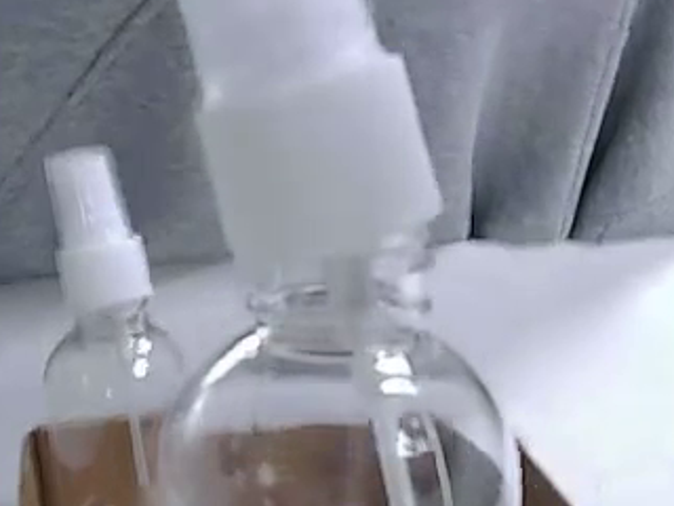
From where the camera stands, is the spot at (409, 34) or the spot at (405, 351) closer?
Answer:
spot at (405, 351)
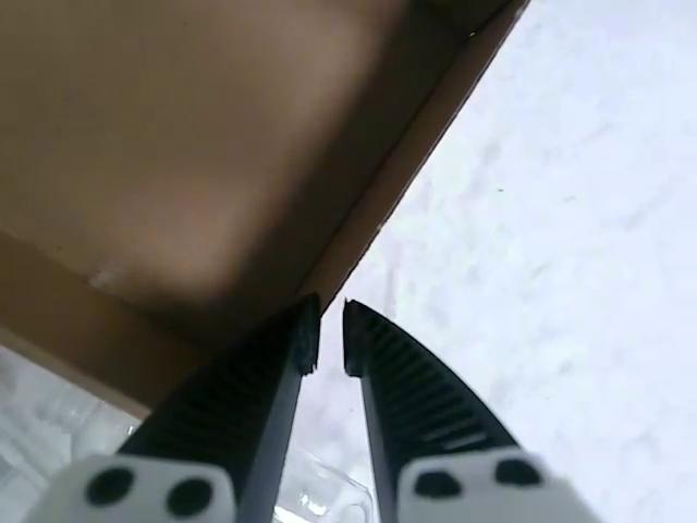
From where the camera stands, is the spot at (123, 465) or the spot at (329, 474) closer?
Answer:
spot at (123, 465)
